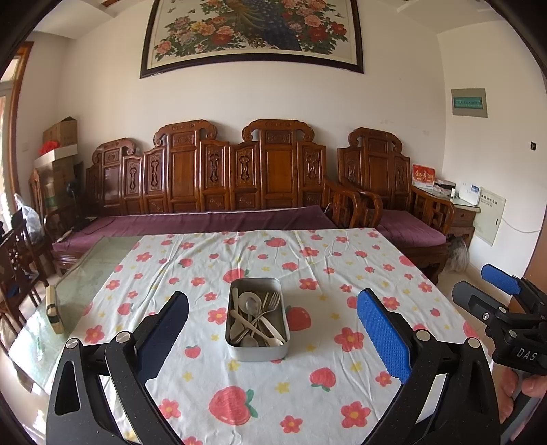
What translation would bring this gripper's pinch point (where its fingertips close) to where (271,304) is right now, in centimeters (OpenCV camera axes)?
(-0.4, 14.1, 37.1)

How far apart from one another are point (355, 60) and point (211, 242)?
67.97 inches

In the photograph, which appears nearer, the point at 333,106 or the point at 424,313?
the point at 424,313

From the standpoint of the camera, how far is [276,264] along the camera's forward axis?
674 mm

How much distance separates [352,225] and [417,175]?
3.658ft

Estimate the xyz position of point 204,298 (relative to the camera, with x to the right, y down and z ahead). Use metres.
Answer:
(-0.182, 0.172, 0.516)

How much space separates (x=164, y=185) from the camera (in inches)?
55.43

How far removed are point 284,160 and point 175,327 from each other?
146.8 cm

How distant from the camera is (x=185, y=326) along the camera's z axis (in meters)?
0.424

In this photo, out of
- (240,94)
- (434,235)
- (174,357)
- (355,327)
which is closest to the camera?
(174,357)

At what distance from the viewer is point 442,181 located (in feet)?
4.825

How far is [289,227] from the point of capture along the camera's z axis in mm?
1192

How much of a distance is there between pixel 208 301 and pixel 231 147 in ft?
3.921

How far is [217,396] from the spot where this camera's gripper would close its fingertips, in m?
0.309

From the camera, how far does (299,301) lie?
51.7 cm

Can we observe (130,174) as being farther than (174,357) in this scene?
Yes

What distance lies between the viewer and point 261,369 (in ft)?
1.112

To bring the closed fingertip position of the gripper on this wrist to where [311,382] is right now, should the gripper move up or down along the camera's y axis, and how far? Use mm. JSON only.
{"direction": "down", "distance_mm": 238}

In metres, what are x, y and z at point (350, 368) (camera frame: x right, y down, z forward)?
(0.153, 0.265, 0.330)

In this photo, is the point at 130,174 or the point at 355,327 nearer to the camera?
the point at 355,327

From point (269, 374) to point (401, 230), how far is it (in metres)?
1.143

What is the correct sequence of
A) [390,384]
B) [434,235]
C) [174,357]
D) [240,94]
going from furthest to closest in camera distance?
1. [240,94]
2. [434,235]
3. [174,357]
4. [390,384]

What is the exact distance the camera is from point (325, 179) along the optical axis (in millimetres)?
1439

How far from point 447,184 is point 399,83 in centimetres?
102.0

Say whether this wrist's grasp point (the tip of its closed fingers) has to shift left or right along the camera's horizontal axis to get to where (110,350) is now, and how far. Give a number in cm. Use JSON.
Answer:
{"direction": "left", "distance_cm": 6.2}

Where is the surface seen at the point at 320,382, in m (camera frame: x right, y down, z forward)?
(0.086, 0.275, 0.308)

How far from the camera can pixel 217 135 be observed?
4.593 feet
